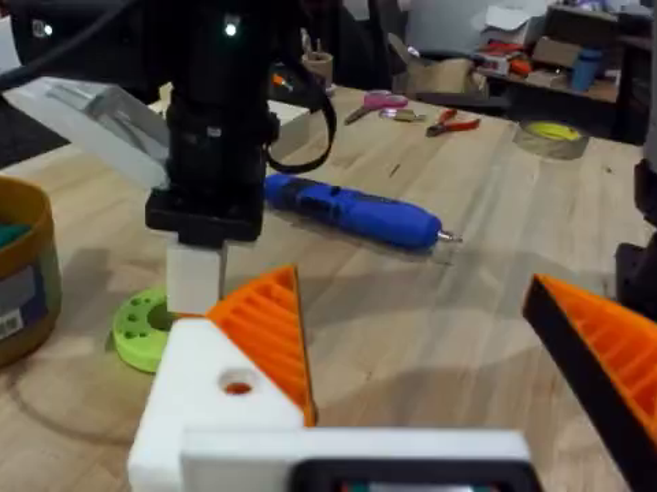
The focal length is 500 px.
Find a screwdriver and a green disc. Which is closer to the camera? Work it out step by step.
Screwdriver: at (390, 220), depth ~ 50.3 cm
Green disc: at (144, 320), depth ~ 37.9 cm
Compare the depths: 37.9 < 50.3
Closer to the camera: green disc
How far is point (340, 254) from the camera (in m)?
0.51
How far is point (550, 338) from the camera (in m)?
0.13
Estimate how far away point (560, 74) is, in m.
1.95
